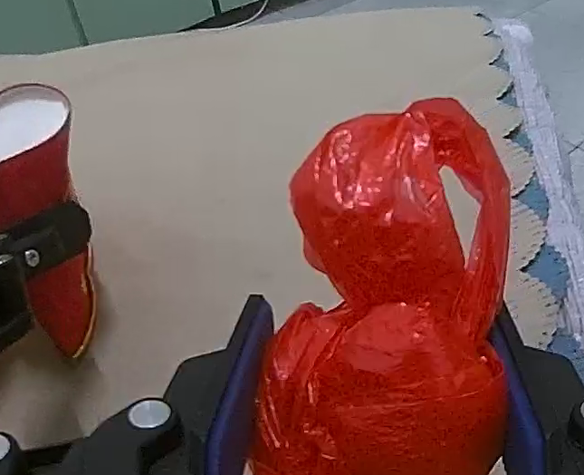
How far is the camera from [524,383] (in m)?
0.083

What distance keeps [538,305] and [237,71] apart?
242mm

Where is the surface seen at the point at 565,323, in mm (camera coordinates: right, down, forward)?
(85, 29, 160)

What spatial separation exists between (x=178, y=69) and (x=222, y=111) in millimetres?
78

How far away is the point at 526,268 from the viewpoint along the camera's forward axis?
180 millimetres

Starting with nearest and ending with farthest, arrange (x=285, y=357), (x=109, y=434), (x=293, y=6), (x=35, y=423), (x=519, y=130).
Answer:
(x=109, y=434) → (x=285, y=357) → (x=35, y=423) → (x=519, y=130) → (x=293, y=6)

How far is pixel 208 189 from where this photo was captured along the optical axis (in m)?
0.258

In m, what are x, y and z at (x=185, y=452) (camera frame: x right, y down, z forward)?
(-0.017, 0.033, 0.079)

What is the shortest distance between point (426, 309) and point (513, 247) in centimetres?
11.3

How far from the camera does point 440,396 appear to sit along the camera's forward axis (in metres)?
0.084

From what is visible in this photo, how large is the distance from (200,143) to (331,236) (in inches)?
8.05

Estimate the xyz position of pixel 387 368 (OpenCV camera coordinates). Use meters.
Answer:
(0.015, 0.021, 0.087)

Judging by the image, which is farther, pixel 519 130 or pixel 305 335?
pixel 519 130

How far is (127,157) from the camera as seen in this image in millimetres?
295

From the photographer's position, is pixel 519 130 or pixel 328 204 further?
pixel 519 130

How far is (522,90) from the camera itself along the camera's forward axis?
253 mm

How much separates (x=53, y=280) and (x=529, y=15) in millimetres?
1567

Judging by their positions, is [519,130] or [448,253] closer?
[448,253]

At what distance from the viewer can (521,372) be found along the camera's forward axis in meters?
0.086

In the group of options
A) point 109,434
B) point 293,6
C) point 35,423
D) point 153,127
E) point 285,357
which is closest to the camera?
point 109,434

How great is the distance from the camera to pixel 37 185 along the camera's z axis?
0.175m

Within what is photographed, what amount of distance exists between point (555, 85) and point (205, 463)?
127.2 centimetres

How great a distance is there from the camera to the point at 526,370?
0.086 m
